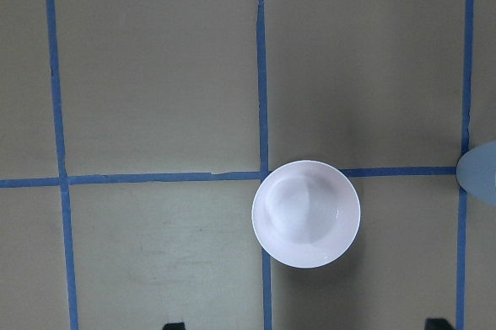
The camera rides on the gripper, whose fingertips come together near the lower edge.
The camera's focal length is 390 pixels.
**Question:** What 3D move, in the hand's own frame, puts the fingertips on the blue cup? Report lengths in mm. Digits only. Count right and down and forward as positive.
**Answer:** +195, -50, +231

